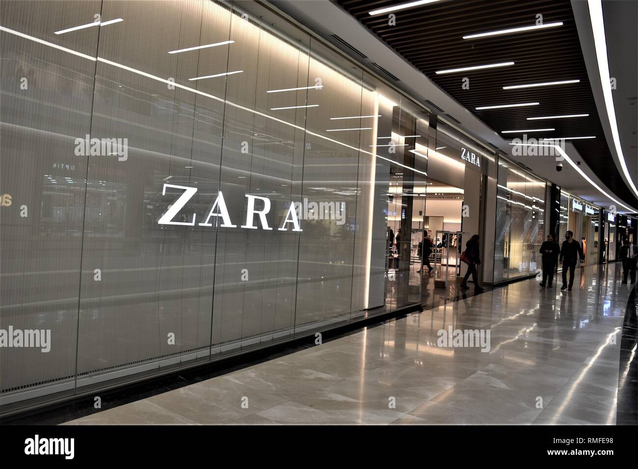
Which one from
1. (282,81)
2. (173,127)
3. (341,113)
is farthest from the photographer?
(341,113)

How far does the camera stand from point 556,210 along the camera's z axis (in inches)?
904

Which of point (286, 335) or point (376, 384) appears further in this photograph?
point (286, 335)

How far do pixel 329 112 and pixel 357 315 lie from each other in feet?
11.9

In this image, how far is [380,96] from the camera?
8836 mm

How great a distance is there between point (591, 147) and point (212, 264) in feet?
39.6

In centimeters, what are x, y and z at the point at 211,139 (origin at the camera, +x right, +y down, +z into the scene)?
(-124, -111, 532)

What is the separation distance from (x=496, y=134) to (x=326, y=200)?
23.3ft

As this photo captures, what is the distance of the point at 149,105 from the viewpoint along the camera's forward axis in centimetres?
466

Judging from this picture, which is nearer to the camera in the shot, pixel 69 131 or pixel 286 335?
pixel 69 131

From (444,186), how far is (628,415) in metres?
20.5

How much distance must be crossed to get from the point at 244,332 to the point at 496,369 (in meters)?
3.21

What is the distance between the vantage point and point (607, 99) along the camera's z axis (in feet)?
27.3

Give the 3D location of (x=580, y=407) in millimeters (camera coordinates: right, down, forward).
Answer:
(2571, 1703, 4512)

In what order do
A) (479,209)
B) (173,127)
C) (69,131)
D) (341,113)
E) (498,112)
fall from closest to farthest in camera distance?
(69,131) → (173,127) → (341,113) → (498,112) → (479,209)

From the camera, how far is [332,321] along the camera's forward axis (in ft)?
25.1

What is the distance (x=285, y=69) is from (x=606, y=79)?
5.22 m

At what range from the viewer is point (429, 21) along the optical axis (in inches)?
241

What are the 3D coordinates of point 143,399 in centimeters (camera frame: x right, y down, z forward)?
(-159, 150, 416)

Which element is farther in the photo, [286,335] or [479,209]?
[479,209]

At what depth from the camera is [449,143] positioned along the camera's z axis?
495 inches

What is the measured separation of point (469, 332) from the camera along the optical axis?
25.8ft

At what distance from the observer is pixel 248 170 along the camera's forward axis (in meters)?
5.86
